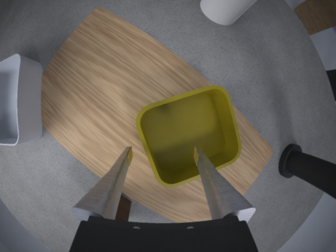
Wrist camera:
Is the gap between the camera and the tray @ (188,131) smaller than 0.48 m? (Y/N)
Y

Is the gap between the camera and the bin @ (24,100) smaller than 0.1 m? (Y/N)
N

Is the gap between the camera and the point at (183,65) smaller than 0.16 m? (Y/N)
N

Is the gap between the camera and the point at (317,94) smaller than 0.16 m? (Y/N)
N

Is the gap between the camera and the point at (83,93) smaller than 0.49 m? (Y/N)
Y

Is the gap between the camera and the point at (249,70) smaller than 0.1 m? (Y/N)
N

